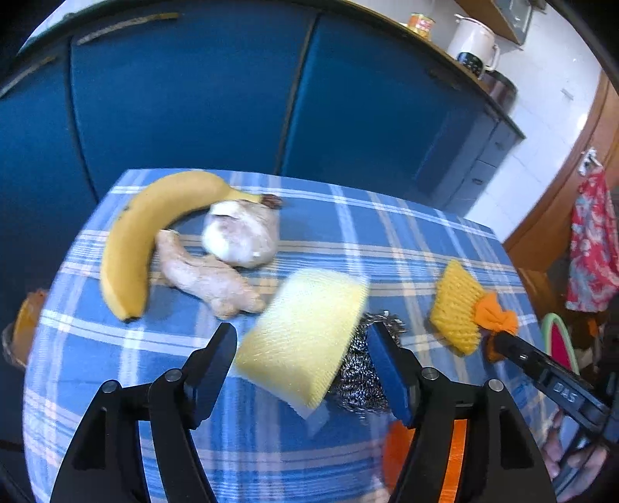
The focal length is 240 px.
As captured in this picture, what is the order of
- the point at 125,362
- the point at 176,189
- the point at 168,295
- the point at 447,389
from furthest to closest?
the point at 176,189, the point at 168,295, the point at 125,362, the point at 447,389

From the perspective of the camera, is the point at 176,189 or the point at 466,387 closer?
the point at 466,387

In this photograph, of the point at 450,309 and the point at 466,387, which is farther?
the point at 450,309

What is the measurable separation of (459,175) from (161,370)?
109.0cm

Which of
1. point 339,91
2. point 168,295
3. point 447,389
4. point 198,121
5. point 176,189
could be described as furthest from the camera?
point 339,91

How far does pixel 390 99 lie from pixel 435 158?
343 mm

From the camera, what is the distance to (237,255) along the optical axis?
14.7 centimetres

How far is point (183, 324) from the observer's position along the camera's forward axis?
13.2 cm

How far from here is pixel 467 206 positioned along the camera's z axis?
3.663 ft

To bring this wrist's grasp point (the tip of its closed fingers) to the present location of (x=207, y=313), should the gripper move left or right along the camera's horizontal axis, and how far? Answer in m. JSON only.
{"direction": "left", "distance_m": 0.061}

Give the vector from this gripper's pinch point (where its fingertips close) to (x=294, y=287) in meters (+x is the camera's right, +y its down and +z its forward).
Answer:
(-0.005, -0.021, 0.006)

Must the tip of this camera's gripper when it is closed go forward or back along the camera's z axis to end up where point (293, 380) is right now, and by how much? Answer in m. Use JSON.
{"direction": "back", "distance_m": 0.030}

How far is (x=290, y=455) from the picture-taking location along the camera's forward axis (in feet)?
0.328

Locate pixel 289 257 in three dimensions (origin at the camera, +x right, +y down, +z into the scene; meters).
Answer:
(-0.011, -0.005, 0.181)

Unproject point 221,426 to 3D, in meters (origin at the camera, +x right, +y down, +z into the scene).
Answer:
(-0.045, 0.088, 0.102)

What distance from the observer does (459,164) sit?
0.726 m

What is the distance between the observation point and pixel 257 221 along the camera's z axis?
0.497 ft

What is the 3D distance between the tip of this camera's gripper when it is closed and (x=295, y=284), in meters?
0.024

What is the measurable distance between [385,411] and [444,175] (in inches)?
35.50

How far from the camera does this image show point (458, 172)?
772mm

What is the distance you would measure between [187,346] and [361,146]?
0.535 metres

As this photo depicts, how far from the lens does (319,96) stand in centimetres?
35.7

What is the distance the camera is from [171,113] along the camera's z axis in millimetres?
275

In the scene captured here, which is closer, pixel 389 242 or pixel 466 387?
pixel 466 387

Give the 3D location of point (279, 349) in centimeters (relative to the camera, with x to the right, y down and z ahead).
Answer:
(-1.2, 4.1, 10.8)

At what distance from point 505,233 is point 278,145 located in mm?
1321

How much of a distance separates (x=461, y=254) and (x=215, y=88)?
41.8cm
